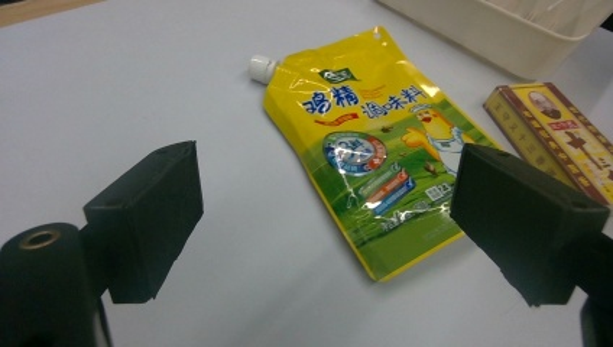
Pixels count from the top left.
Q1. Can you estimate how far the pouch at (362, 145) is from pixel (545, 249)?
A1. 5.9 in

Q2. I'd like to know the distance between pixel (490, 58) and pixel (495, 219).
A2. 11.6 in

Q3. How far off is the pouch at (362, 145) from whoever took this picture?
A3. 8.4 in

